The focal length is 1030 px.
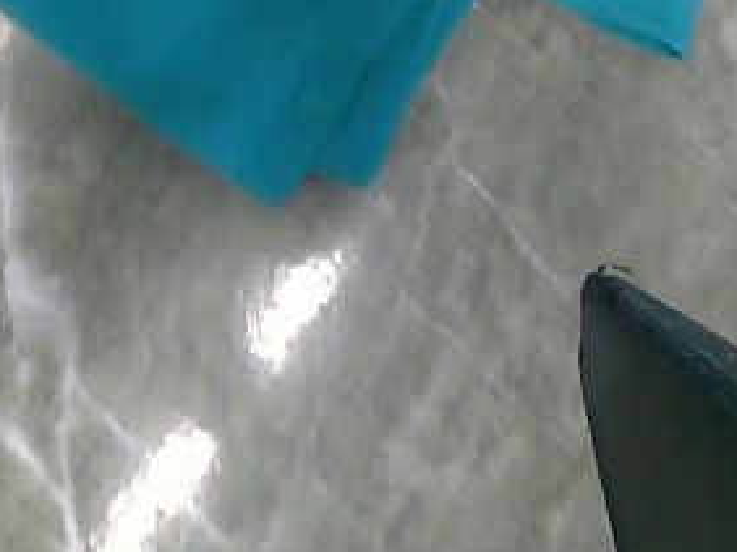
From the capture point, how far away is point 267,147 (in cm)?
22.3

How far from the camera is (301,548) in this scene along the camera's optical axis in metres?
0.262

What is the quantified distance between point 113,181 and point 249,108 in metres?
0.037

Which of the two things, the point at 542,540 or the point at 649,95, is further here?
the point at 542,540

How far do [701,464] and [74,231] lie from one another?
0.530 ft

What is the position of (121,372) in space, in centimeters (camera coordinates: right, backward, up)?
(-5.8, -24.0, -2.2)

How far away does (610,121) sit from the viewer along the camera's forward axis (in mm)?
253

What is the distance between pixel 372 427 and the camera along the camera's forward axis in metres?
0.259

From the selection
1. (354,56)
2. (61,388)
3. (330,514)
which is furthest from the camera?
(330,514)

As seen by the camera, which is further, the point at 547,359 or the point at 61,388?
the point at 547,359

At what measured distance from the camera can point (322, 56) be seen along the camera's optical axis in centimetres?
21.5

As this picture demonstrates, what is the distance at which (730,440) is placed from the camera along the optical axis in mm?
98

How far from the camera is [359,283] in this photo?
24.8 centimetres

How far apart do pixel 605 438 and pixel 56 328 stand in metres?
0.139

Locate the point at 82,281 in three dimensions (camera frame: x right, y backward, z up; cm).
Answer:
(-6.6, -23.3, -0.1)

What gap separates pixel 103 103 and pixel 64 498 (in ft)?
0.308

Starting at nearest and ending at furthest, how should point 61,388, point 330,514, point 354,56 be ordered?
point 354,56
point 61,388
point 330,514

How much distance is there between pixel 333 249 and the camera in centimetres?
24.4

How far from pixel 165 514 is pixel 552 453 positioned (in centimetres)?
9.9

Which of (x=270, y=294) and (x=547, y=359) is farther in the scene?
(x=547, y=359)

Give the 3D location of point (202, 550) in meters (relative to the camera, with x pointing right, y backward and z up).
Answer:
(-0.041, -0.256, -0.067)

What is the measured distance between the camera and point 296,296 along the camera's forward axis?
0.245m

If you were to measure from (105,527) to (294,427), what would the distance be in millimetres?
51
